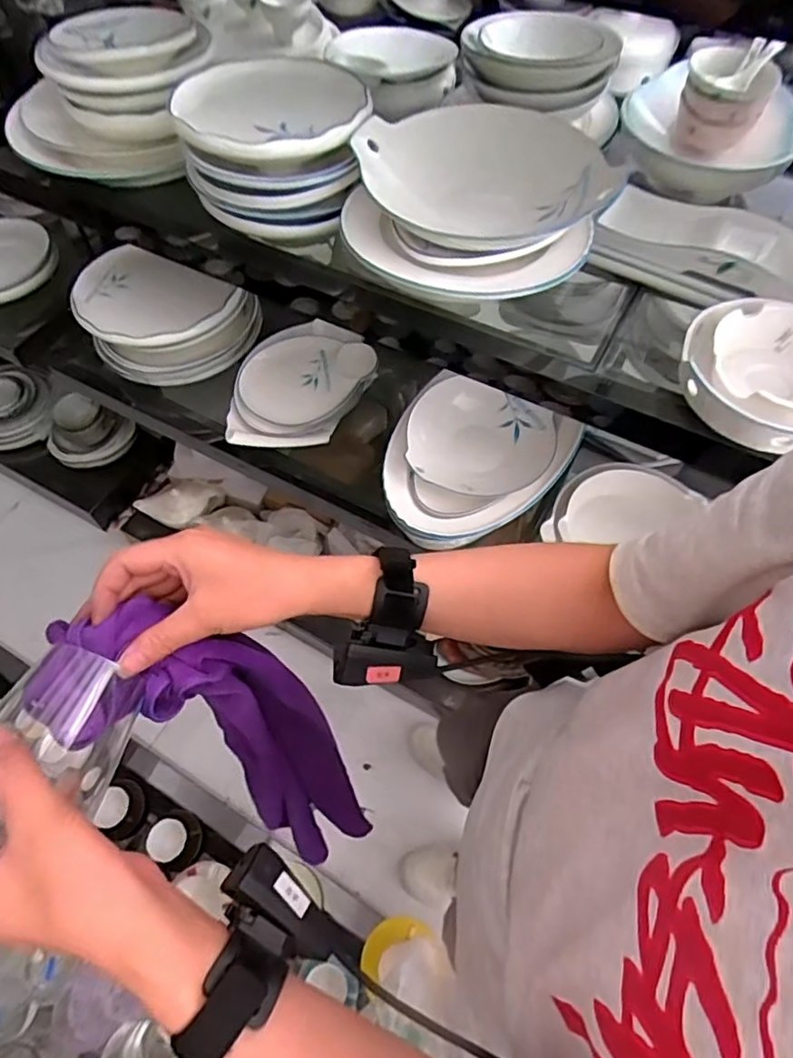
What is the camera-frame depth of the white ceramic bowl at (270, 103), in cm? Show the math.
Opposite edges: (170, 115), (372, 103)
Physical span across the view ≈ 25.5 cm
Apparent span = √((372 - 170)² + (115 - 103)²) = 202 px
Focal length ≈ 580 px
Distance from the camera = focal length × physical span / apparent span = 580 × 25.5 / 202 = 73.2 cm
